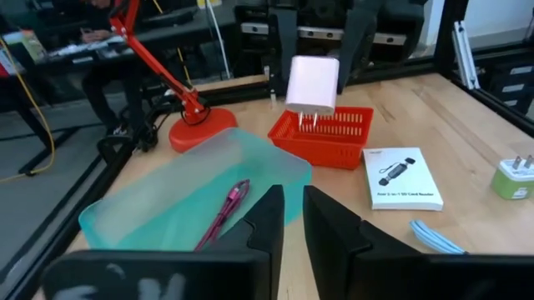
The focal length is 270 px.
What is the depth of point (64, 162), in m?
2.18
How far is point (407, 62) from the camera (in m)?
0.68
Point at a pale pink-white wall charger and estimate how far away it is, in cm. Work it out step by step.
Pixel: (313, 83)
Endpoints: (309, 113), (315, 57)
Span in the image = sqrt((315 - 309)^2 + (113 - 57)^2) = 56 px
Actual span ≈ 4.8 cm
Depth = focal length * actual span / span in the image = 270 * 4.8 / 56 = 23.1 cm
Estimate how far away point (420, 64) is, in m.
0.67
